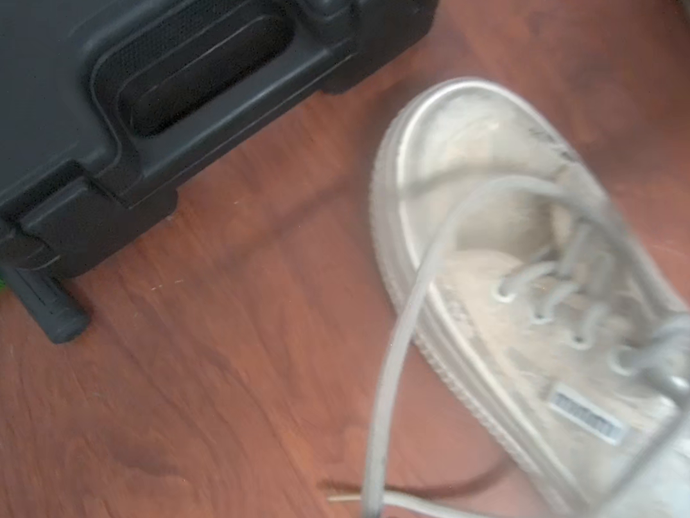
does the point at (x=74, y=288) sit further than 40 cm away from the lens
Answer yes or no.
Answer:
No
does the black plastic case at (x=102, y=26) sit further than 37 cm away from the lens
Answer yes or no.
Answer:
No
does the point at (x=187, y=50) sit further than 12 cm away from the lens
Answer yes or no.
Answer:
Yes
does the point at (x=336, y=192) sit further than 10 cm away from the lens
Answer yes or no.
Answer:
Yes
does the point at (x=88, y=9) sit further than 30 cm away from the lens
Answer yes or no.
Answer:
No
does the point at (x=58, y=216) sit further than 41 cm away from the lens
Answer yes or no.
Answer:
No
